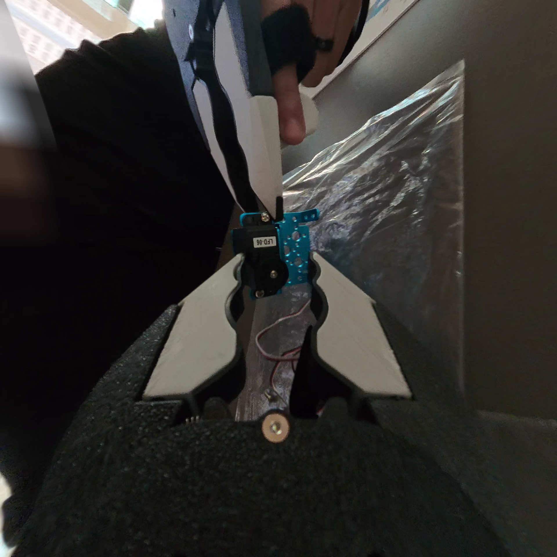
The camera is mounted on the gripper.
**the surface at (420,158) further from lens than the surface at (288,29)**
Yes

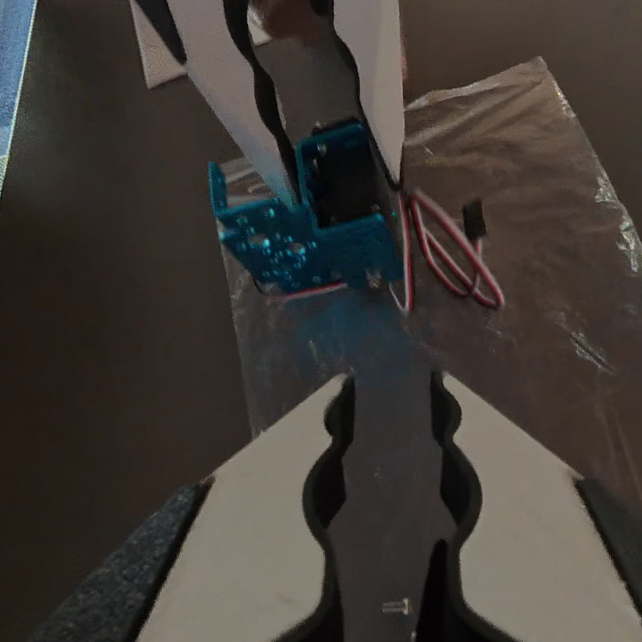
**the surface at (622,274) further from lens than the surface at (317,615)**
Yes

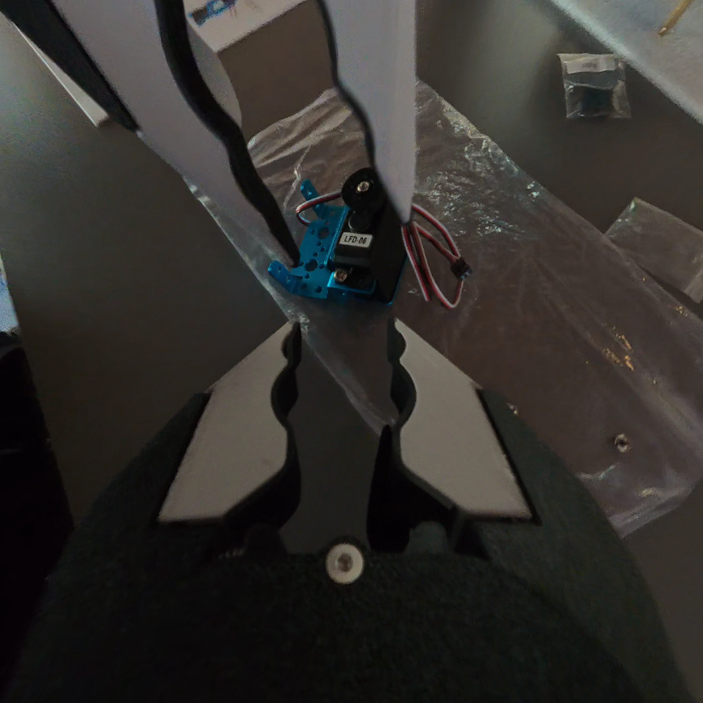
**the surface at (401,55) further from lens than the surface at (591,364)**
No

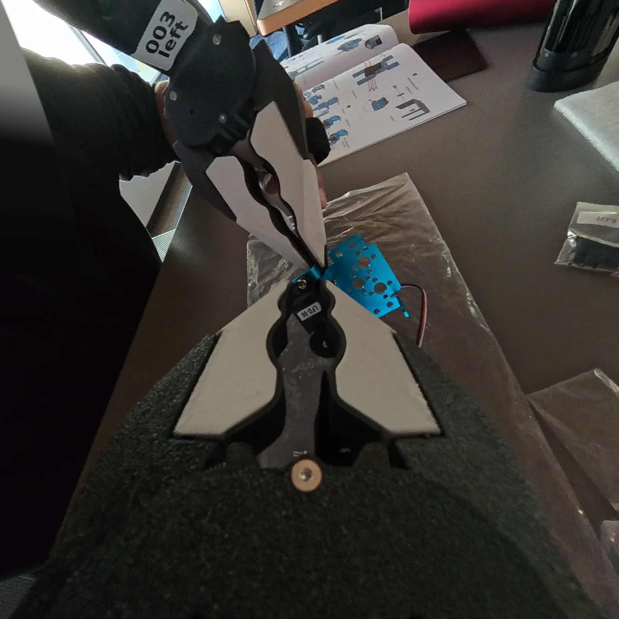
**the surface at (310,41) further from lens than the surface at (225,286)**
Yes

